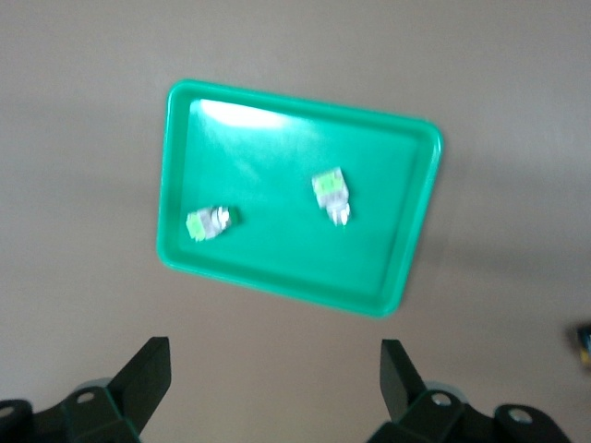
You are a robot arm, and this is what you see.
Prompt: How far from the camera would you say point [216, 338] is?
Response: The z-distance from the camera to point [216, 338] is 21.5 inches.

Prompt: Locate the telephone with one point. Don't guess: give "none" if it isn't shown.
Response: none

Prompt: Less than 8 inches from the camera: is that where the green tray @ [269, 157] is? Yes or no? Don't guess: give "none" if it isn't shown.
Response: No.

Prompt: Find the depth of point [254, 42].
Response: The distance from the camera to point [254, 42] comes out to 17.0 inches.

